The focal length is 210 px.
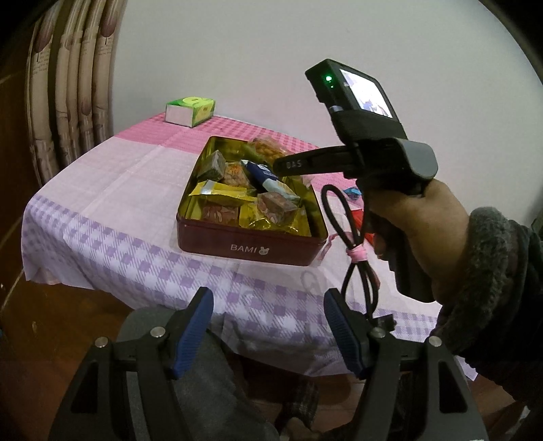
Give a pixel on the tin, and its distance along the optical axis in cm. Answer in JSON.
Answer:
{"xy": [251, 245], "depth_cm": 23.1}

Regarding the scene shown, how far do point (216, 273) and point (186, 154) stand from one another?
0.284 metres

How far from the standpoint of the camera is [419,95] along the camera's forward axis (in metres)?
0.426

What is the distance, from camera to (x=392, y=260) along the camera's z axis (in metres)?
0.160

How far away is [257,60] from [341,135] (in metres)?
0.570

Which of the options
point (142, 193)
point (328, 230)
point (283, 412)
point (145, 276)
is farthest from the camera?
point (283, 412)

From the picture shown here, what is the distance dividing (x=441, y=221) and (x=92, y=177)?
46.4 centimetres

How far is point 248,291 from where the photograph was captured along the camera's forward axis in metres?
0.220

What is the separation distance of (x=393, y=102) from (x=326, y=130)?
253 millimetres

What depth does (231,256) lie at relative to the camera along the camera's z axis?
24.2 centimetres

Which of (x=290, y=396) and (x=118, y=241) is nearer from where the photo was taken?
(x=118, y=241)

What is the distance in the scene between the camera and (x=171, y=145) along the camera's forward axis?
1.301 feet

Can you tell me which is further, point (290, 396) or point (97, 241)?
point (290, 396)

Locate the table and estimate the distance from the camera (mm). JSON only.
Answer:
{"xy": [112, 189], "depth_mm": 259}

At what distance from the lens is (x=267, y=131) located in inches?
23.85

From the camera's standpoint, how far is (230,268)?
0.234 metres

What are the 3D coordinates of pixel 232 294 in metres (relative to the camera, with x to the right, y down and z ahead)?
(-0.037, 0.064, 0.211)

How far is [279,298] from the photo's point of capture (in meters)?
0.225

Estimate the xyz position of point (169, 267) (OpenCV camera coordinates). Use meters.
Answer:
(-0.108, 0.037, 0.210)
